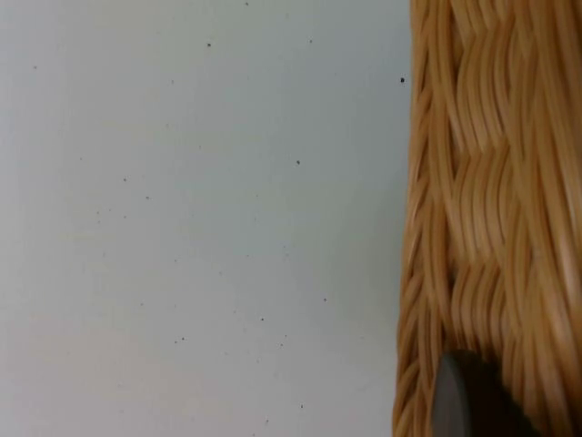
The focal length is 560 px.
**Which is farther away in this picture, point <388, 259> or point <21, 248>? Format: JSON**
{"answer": "point <388, 259>"}

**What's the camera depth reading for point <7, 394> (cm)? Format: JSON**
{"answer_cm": 18.6}

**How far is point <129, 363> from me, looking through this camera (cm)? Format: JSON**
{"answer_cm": 20.2}

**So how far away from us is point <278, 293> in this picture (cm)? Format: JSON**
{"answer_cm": 22.0}

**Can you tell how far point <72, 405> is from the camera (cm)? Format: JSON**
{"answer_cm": 19.4}

